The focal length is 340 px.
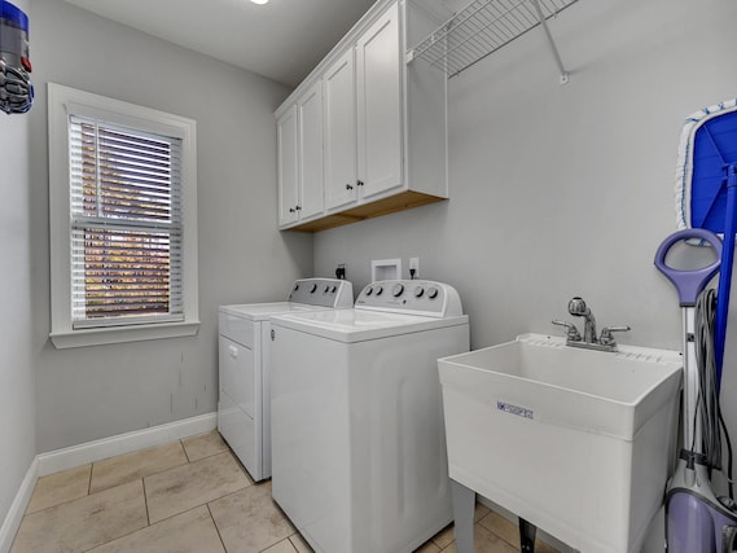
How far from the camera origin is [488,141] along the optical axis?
1562mm

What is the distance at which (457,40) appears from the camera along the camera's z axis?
5.23 ft

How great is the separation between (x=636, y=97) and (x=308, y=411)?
1.62 metres

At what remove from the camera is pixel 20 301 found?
1688 mm

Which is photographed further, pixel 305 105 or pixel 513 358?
pixel 305 105

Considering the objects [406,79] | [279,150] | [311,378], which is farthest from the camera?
[279,150]

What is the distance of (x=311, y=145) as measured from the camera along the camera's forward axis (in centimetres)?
231

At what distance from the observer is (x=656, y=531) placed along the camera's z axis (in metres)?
1.09

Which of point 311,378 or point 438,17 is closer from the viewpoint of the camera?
point 311,378

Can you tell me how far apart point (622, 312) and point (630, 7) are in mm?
1050

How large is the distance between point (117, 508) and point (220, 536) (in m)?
0.62

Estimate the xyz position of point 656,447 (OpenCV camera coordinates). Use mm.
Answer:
(732, 435, 840)

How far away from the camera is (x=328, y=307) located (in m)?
2.15

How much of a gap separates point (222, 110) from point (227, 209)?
29.0 inches

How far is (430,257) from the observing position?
1854mm

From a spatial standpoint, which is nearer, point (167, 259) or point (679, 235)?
point (679, 235)

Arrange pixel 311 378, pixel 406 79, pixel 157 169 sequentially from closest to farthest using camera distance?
pixel 311 378
pixel 406 79
pixel 157 169

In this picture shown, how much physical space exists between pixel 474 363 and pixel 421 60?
1425 mm

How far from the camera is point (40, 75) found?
1950 millimetres

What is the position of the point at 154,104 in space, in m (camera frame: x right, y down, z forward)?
(-1.44, -1.16, 2.31)

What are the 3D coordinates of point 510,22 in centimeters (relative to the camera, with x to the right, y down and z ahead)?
(60, -107, 141)

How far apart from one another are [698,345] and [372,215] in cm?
170

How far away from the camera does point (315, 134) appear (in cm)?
225
